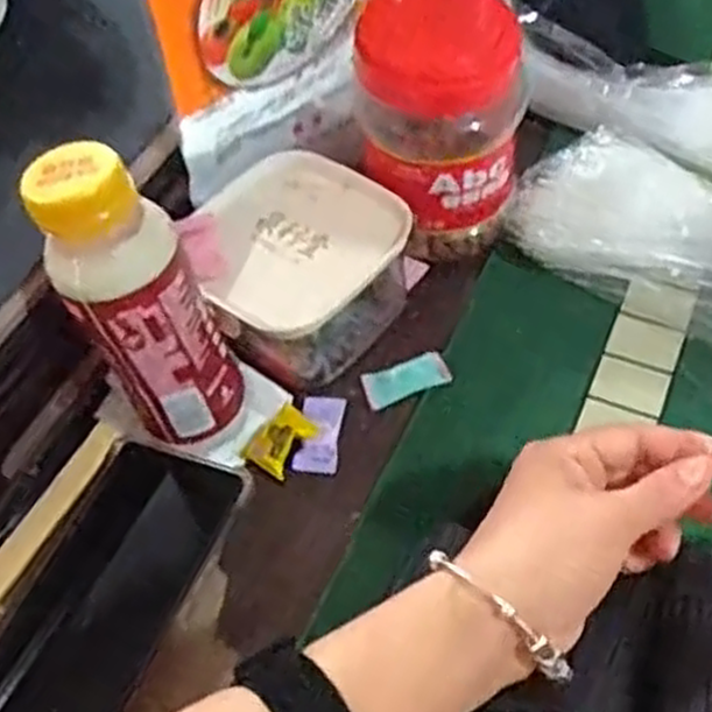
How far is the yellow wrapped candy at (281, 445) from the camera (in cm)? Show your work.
Opposite edges: (301, 411), (258, 469)
True size: about 3.7 cm
Size in the image = sqrt((301 - 258)^2 + (469 - 411)^2) = 72 px
Focal length: about 900 px
Depth = focal length * true size / size in the image = 900 * 3.7 / 72 = 46.2 cm
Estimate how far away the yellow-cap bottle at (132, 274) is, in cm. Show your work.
Opposite edges: (61, 144), (195, 447)
True size: about 15.1 cm
Size in the image = sqrt((195 - 61)^2 + (447 - 144)^2) = 331 px
Depth = focal length * true size / size in the image = 900 * 15.1 / 331 = 41.1 cm
